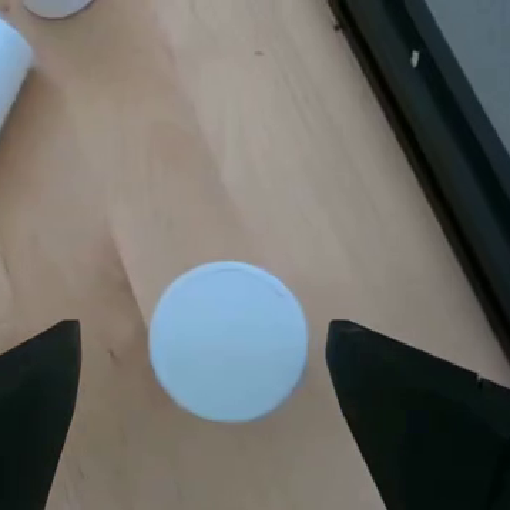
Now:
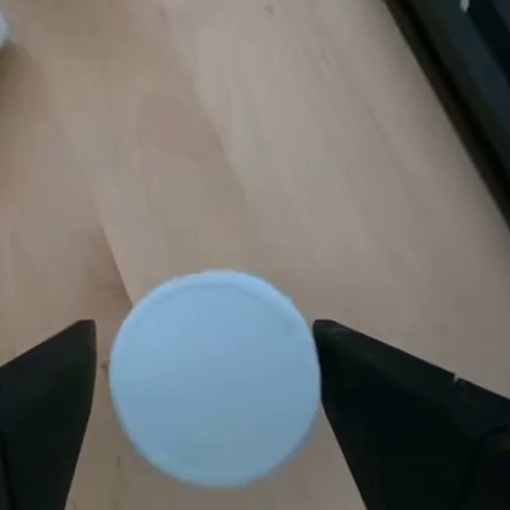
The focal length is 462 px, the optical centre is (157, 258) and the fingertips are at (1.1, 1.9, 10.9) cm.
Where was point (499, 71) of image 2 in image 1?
[439, 116]
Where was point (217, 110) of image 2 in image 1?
[213, 135]
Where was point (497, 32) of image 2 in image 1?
[439, 85]
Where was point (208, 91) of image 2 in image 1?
[206, 119]
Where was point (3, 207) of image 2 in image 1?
[24, 212]
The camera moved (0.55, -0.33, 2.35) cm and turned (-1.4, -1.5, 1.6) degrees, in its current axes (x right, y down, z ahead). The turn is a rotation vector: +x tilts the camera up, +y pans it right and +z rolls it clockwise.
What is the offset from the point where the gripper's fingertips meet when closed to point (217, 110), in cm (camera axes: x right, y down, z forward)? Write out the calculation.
In image 1: (213, 135)
Lens distortion: small
Without the rotation = (213, 135) rotated by (1.4, 1.5, -1.6) degrees = (222, 121)
Parallax in y = 121 − 110 = 11 px
Pixels from centre = 121 − 258 = -137 px
Depth = (focal length × move down − pixels from centre × move ahead) ÷ parallax = (462 × (-0.33) − (-137) × 2.35) ÷ 11 = (-152.46 − (-321.95)) ÷ 11 = 169.49 ÷ 11 = 15.4 cm
Right of the camera = (x − centre x) × depth ÷ focal length = (217 − 157) × 15.4 ÷ 462 = 2.0 cm
Down from the camera = (y − centre y) × depth ÷ focal length = (110 − 258) × 15.4 ÷ 462 = -4.9 cm
From the fingertips = (right, down, depth) − fingertips = (2.0, -4.9, 15.4) − (1.1, 1.9, 10.9) = (0.9, -6.8, 4.5) cm
Would the fingertips close on that exact spot? no
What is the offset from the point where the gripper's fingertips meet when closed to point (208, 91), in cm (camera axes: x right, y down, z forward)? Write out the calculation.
In image 1: (206, 119)
Lens distortion: small
Without the rotation = (206, 119) rotated by (1.4, 1.5, -1.6) degrees = (215, 105)
Parallax in y = 105 − 91 = 14 px
Pixels from centre = 105 − 258 = -153 px
Depth = (focal length × move down − pixels from centre × move ahead) ÷ parallax = (462 × (-0.33) − (-153) × 2.35) ÷ 14 = (-152.46 − (-359.55)) ÷ 14 = 207.09 ÷ 14 = 14.8 cm
Right of the camera = (x − centre x) × depth ÷ focal length = (208 − 157) × 14.8 ÷ 462 = 1.6 cm
Down from the camera = (y − centre y) × depth ÷ focal length = (91 − 258) × 14.8 ÷ 462 = -5.3 cm
From the fingertips = (right, down, depth) − fingertips = (1.6, -5.3, 14.8) − (1.1, 1.9, 10.9) = (0.5, -7.2, 3.9) cm
Would the fingertips close on that exact spot? no
